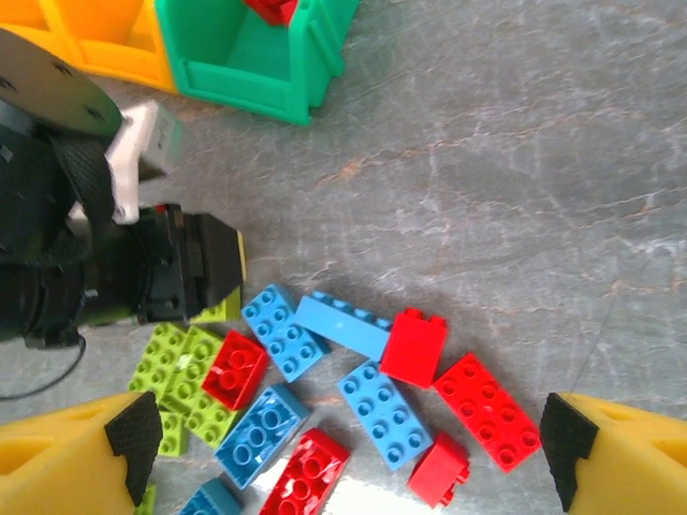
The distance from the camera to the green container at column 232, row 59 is 36 cm.
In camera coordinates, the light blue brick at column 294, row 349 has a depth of 29 cm.
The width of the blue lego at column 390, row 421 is 3 cm.
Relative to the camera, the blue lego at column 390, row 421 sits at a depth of 26 cm.
